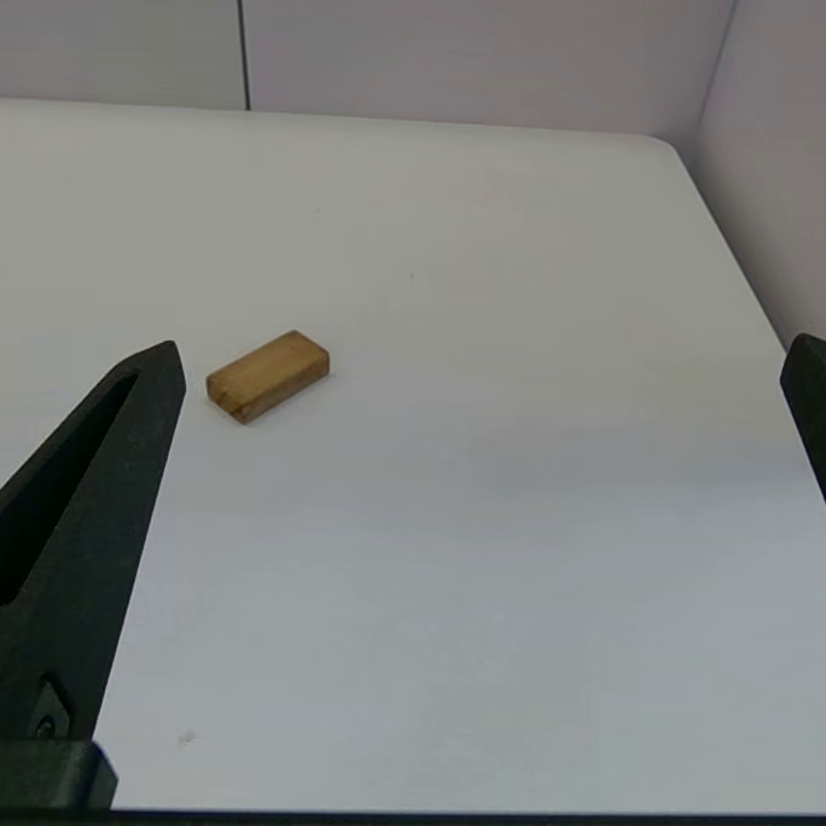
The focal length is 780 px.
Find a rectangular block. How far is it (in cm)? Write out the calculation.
Pixel: (259, 380)
Endpoints: (218, 405), (317, 344)
Span in the image = √((317 − 218)² + (405 − 344)²) = 116 px
Real span ≈ 6.1 cm
Distance from the camera = focal length × real span / span in the image = 780 × 6.1 / 116 = 41.0 cm
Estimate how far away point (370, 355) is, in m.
0.43
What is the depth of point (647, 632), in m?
0.30
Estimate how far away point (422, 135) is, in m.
0.67
